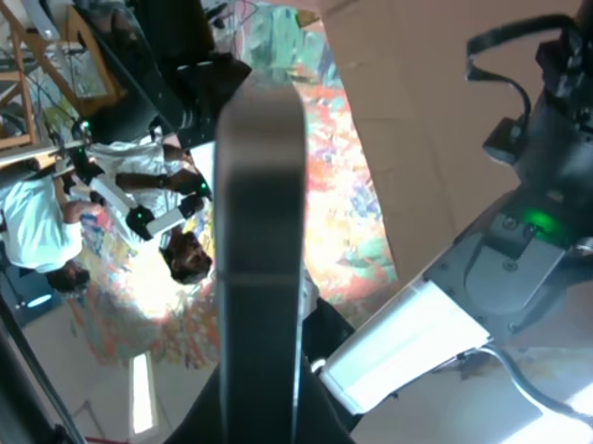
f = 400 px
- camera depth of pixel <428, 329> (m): 0.27
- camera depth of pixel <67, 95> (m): 2.02
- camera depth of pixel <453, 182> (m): 0.82
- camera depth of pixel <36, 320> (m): 4.05
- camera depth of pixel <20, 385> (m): 0.20
